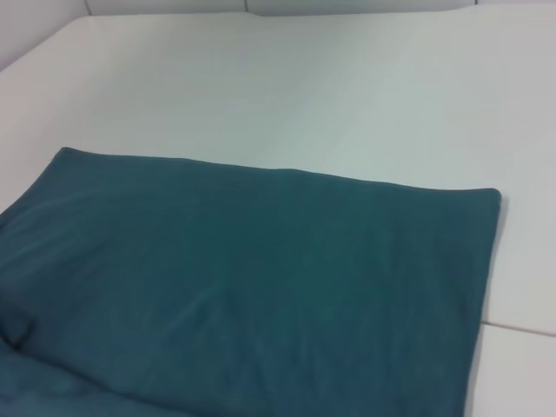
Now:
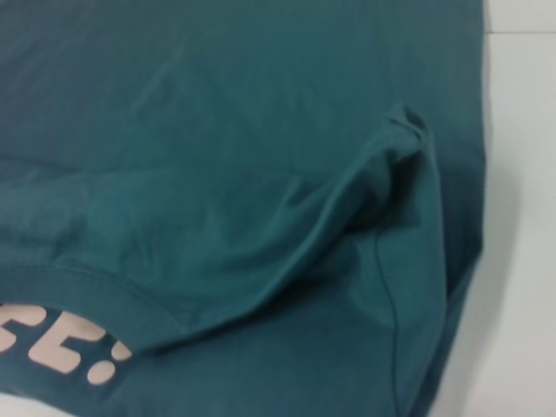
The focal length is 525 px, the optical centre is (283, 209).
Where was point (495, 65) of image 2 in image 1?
[486, 356]
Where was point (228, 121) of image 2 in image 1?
[243, 367]
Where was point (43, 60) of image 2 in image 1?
[88, 272]
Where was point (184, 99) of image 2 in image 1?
[207, 336]
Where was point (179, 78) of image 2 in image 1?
[205, 313]
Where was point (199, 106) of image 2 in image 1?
[219, 346]
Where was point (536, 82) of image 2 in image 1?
[522, 381]
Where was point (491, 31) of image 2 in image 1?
[484, 319]
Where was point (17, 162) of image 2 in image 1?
[47, 377]
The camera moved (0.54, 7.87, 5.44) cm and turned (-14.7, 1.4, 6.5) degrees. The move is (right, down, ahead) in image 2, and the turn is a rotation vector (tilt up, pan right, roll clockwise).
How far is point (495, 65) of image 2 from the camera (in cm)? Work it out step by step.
Match in image 1: (486, 356)
Lens distortion: small
Corrected for the turn = (486, 356) rotated by (14.7, -1.4, -6.5) degrees = (472, 195)
Parallax in y = 195 - 65 = 130 px
Pixels from centre = 195 - 209 = -14 px
Depth = (focal length · move down - pixels from centre · move ahead) / parallax = (525 · 7.87 - (-14) · 5.44) / 130 = (4131.75 - (-76.16)) / 130 = 4207.91 / 130 = 32.4 cm
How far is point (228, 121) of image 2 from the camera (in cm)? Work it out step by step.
Match in image 1: (243, 367)
Lens distortion: small
Corrected for the turn = (243, 367) rotated by (14.7, -1.4, -6.5) degrees = (242, 232)
Parallax in y = 232 - 121 = 111 px
Pixels from centre = 232 - 209 = 23 px
Depth = (focal length · move down - pixels from centre · move ahead) / parallax = (525 · 7.87 - 23 · 5.44) / 111 = (4131.75 - 125.12) / 111 = 4006.63 / 111 = 36.1 cm
